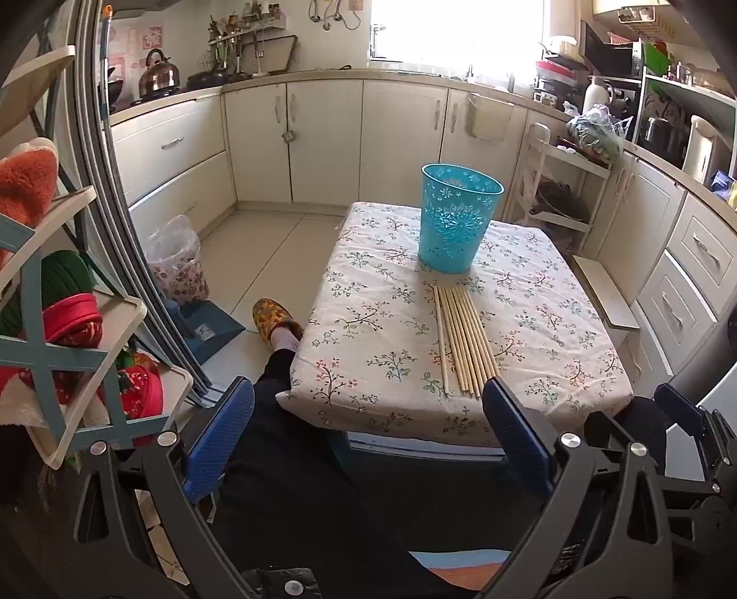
Is it the flowered cloth at (369, 323) or the surface at (319, 144) that's farther from the camera?
The surface at (319, 144).
What's the distance from my viewpoint to the bagged bin at (178, 267)? Answer in mm.
809 millimetres.
Is it the surface at (522, 204) or the surface at (420, 315) that's closer to the camera?
The surface at (420, 315).
Would the surface at (295, 261) be farther from the viewpoint than the upright turquoise plastic basket at (456, 217)? Answer yes or no.
Yes.
What's the z-distance of the surface at (221, 451) from the camera? Answer in mm.
76 millimetres.
